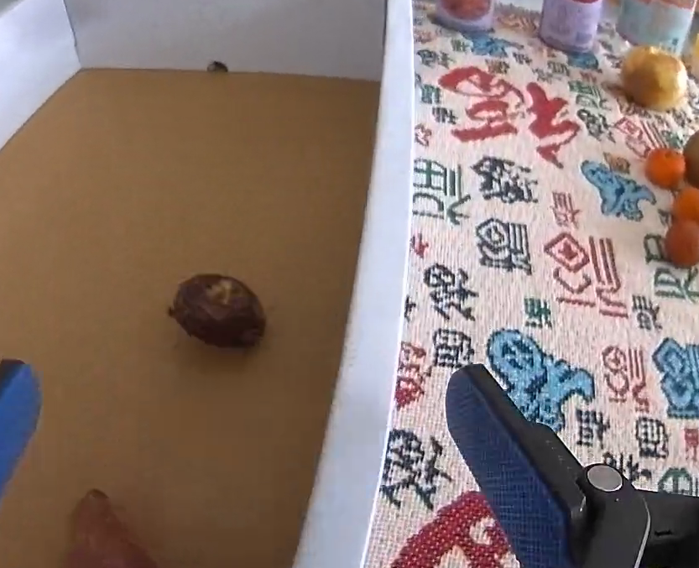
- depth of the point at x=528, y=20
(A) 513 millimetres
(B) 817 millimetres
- A
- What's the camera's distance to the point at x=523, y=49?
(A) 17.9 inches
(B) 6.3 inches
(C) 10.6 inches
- A
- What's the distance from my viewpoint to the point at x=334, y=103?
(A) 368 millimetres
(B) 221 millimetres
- A
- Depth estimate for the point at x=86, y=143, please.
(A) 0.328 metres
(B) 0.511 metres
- A
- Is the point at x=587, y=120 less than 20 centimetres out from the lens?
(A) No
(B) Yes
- A
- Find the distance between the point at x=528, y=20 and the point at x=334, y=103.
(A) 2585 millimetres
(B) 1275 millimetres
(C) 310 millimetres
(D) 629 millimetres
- C
